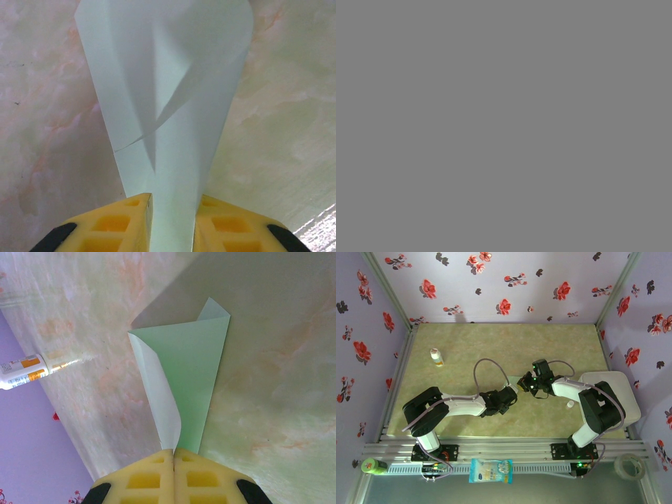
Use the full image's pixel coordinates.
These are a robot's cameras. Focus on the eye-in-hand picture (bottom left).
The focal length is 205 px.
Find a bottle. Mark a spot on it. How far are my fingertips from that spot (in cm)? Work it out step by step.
Where the fingertips would meet: at (173, 458), depth ≈ 9.3 cm
Bottle: at (23, 371), depth ≈ 40.7 cm
Ahead = object depth - fingertip depth = 40.7 - 9.3 = 31.4 cm
Right of the fingertips ≈ -29.5 cm
Down from the fingertips ≈ -4.9 cm
Straight-line distance = √(ahead² + right² + down²) = √(31.4² + (-29.5)² + (-4.9)²) = 43.4 cm
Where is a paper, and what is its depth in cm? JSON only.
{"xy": [194, 373], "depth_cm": 11.4}
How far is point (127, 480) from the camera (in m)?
0.066
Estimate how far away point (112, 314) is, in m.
0.169
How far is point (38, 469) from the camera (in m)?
0.603
